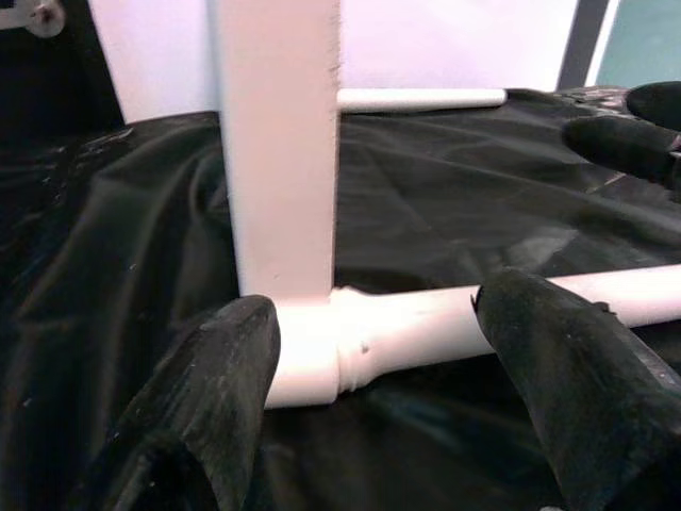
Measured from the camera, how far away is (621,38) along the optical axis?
0.850m

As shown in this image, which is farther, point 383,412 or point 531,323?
point 383,412

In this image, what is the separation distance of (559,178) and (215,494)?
43.6cm

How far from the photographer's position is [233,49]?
12.5 cm

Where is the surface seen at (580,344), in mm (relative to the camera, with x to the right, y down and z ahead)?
(37, 14, 68)

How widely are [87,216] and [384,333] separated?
29.3 cm

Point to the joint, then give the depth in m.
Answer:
[341,347], 0.188 m

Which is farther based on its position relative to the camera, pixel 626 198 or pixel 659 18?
pixel 659 18

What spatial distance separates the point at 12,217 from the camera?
373 millimetres

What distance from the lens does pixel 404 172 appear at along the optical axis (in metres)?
0.436

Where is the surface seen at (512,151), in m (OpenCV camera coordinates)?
(0.185, -0.117, 0.479)

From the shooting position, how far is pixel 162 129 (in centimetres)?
57.6

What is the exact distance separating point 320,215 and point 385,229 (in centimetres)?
18.8

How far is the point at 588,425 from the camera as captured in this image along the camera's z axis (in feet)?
0.213

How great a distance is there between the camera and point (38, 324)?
24.5 cm

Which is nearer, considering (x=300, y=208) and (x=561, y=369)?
(x=561, y=369)

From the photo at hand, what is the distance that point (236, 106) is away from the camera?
134 millimetres

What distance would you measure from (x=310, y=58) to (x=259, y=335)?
0.286ft
